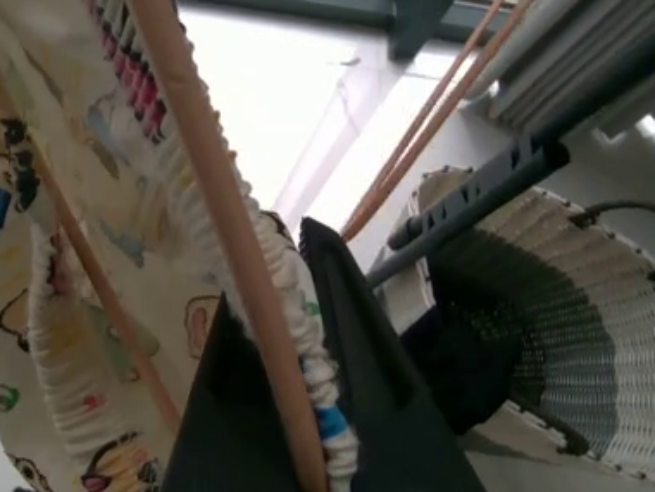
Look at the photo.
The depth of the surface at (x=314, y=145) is 1.29 m.
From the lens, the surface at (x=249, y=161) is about 1.23 m away.
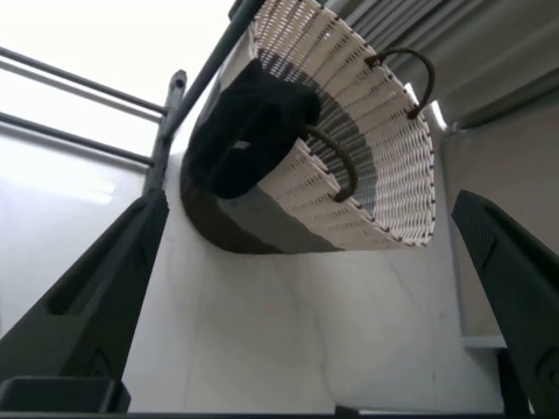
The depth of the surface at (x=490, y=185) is 1.39 m.
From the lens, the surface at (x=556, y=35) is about 1.20 m away.
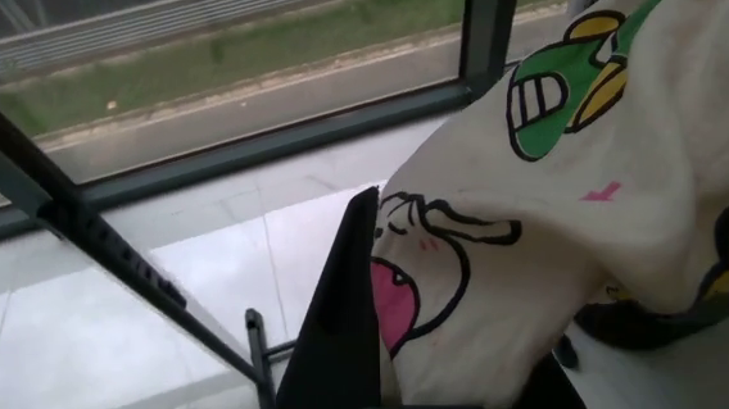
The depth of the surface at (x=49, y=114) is 1.23 m.
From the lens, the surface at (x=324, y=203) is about 1.32 m away.
